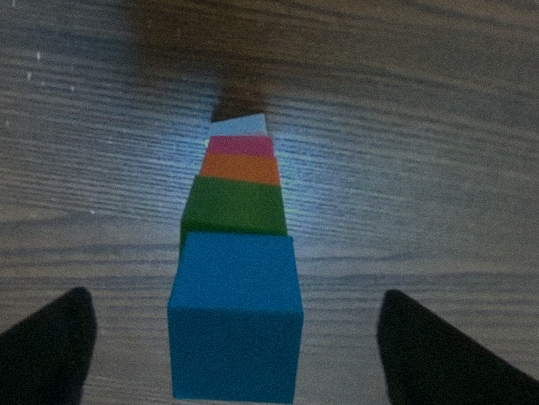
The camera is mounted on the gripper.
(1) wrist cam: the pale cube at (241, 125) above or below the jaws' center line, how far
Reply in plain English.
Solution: Just 0.9 cm up.
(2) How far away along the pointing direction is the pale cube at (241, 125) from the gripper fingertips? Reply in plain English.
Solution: Roughly 10.6 cm ahead of the tips.
